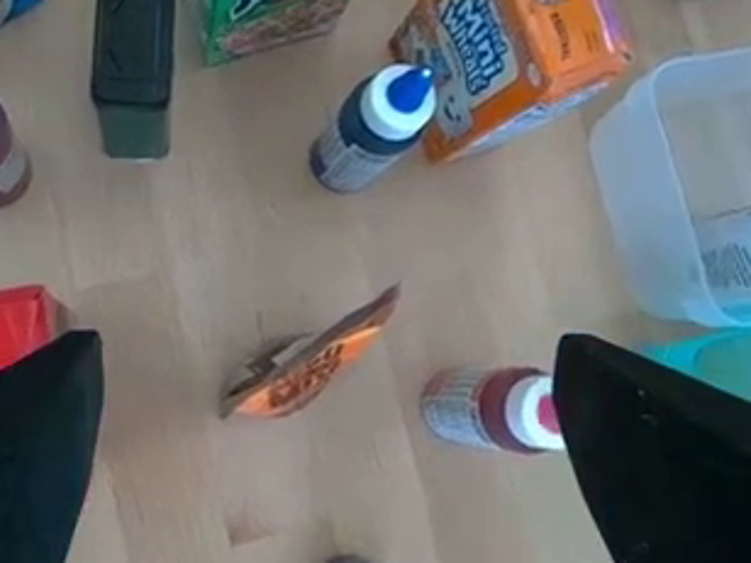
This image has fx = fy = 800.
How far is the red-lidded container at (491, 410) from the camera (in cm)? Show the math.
True size ≈ 3.2 cm
Edge pixels: (493, 371), (493, 449)
Size in the image = 449 - 371 = 78 px
Depth = focal length · true size / size in the image = 800 · 3.2 / 78 = 32.8 cm
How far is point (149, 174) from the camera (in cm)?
38.9
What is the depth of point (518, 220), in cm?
41.4
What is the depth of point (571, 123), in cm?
42.9
